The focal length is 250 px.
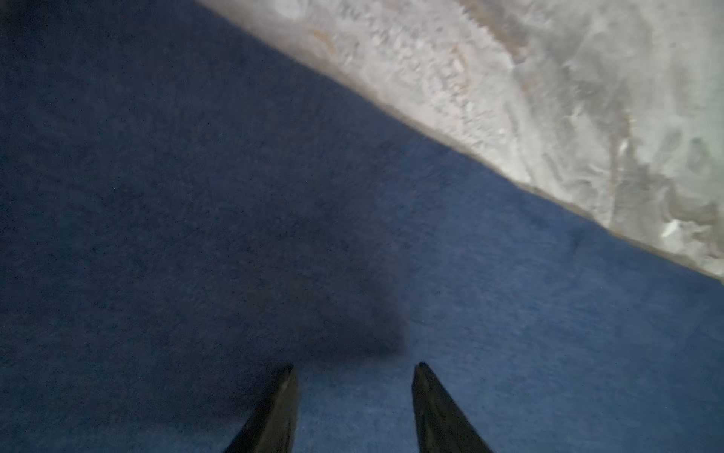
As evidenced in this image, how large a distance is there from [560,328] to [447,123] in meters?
0.115

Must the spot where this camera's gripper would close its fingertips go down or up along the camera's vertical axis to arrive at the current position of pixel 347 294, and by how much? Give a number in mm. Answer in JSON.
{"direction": "up", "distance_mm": 29}

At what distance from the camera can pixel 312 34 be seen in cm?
8.2

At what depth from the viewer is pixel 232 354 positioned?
92mm

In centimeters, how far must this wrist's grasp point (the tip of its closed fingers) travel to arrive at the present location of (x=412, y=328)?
3.3

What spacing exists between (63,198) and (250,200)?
5.1 centimetres

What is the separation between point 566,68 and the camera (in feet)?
0.351

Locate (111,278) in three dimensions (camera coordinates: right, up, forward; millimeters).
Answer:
(-76, -13, 79)

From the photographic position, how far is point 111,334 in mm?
82

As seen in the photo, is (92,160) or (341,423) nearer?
(92,160)

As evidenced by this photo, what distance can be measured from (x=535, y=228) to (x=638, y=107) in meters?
0.074

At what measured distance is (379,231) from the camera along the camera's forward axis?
0.324 feet

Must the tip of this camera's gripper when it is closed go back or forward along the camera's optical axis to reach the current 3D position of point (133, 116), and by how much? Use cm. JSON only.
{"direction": "back", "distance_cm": 2.0}

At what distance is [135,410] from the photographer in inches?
3.44

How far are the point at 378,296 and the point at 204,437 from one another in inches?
3.19

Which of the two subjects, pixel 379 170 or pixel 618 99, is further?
pixel 618 99

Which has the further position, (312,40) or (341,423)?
(341,423)

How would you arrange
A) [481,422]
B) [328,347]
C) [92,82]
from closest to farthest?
[92,82] < [328,347] < [481,422]

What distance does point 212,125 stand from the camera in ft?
0.260

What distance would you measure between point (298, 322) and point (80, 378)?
0.070 meters

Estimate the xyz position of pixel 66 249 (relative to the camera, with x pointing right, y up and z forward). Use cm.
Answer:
(-8.5, -0.4, 7.5)

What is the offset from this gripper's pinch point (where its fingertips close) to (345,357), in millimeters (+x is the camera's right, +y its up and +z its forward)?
(-3, 4, 10)

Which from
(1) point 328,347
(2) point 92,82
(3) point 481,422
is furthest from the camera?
(3) point 481,422

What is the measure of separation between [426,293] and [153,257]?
100mm

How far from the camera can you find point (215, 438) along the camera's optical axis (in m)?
0.095

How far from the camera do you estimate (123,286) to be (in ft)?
0.264

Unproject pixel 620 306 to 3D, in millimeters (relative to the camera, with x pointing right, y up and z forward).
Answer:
(146, -37, 138)
